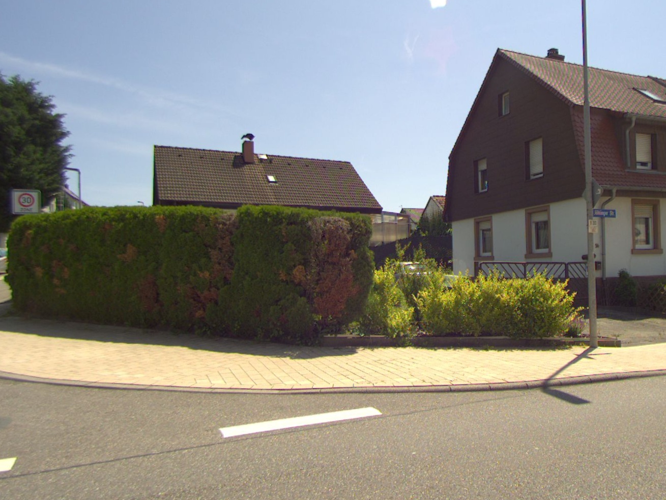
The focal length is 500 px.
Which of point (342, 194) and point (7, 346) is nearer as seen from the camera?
point (7, 346)

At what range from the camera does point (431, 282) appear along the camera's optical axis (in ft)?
31.0

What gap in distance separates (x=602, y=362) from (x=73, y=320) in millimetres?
10172

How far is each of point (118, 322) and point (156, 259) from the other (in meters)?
1.73

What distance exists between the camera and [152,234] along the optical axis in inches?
399

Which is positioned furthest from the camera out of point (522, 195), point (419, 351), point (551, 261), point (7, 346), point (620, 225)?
point (522, 195)

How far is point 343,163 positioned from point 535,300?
27.0 m

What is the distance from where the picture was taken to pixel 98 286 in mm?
10673

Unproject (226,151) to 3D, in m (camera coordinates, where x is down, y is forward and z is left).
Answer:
(-5.87, 32.52, 6.58)

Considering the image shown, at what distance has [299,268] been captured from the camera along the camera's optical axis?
8.70 m

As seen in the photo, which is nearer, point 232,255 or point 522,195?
point 232,255

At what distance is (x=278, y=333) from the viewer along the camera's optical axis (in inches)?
356

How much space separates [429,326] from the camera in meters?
9.22

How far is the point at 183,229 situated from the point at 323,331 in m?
3.29

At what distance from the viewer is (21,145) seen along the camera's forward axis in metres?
32.5

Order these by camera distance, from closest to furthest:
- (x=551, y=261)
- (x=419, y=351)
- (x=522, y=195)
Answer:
(x=419, y=351), (x=551, y=261), (x=522, y=195)

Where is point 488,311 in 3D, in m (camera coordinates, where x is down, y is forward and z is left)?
(1.12, 9.22, -2.95)

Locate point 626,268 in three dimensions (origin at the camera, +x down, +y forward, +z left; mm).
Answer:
(576, 15776, -9854)

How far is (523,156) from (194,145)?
21.1m

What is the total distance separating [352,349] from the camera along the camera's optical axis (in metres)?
8.26

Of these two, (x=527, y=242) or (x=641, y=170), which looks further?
(x=527, y=242)

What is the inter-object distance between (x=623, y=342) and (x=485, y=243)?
1290 centimetres

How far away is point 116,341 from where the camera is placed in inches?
349
